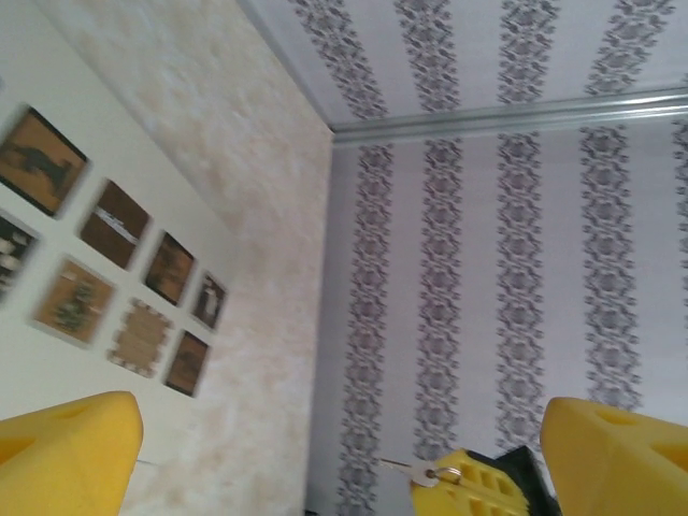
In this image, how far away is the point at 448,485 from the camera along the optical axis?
213mm

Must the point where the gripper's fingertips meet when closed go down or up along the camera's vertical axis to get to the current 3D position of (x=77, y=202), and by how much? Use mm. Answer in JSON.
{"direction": "up", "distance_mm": 65}

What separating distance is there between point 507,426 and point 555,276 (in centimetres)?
25.9

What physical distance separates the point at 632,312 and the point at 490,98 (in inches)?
16.69

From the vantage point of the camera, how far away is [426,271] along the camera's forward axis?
77.9cm

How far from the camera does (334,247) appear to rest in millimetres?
845

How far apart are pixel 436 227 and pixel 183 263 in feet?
1.90

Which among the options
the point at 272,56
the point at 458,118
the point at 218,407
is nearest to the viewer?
the point at 218,407

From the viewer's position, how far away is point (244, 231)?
525 mm

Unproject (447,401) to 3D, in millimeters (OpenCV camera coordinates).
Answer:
(190, 240, 723)

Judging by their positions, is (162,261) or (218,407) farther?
(218,407)

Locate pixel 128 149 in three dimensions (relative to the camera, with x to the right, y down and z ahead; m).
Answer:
(-0.122, -0.065, 0.246)

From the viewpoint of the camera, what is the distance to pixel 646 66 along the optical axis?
0.62 metres

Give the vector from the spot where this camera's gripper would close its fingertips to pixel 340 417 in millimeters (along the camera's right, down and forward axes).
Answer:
(5, 252, 681)

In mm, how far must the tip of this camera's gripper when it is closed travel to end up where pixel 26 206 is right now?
183

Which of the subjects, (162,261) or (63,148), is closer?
(63,148)

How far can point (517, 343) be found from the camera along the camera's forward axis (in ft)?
2.31

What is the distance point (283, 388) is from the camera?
2.054ft

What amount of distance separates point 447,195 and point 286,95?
34.9 cm

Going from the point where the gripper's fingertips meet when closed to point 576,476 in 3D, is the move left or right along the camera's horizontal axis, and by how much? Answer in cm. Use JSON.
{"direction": "right", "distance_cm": 4.6}

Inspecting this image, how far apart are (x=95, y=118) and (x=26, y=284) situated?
0.309 feet

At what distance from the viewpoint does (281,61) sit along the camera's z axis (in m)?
0.64

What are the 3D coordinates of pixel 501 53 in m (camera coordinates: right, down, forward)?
(0.248, -0.313, 0.631)

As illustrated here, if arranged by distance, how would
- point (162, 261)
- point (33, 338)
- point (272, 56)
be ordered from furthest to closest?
point (272, 56) → point (162, 261) → point (33, 338)

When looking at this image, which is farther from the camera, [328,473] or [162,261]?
[328,473]

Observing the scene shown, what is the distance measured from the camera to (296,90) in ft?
2.16

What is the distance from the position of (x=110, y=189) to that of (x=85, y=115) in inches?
1.57
